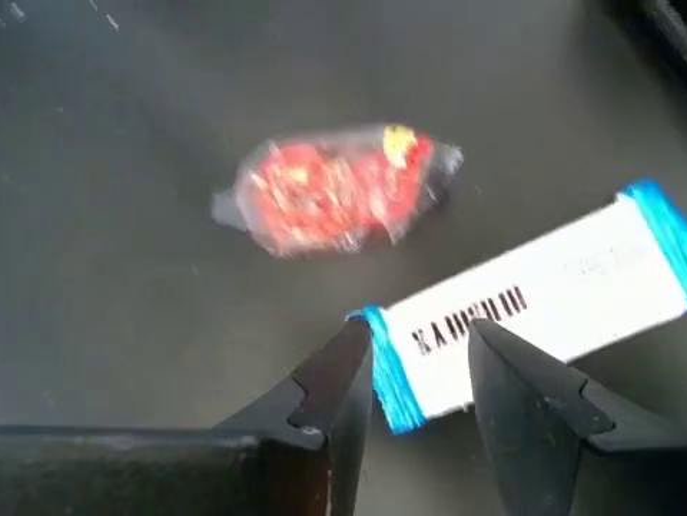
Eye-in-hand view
- Estimate the camera's range to the blue-and-white candy at (533,307). I need it in metres. Round it. Format: JSON
- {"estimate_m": 0.12}
- I'd like the distance from the camera to the spot at (404,89). I need it in metres. Round it. Format: JSON
- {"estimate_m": 0.14}
- Nearer to camera: the spot at (475,207), or the spot at (216,142)? Format: JSON
- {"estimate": "spot at (475,207)"}
- Depth estimate for the spot at (381,465), please. I need it in metres. Round it. Format: JSON
- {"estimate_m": 0.13}
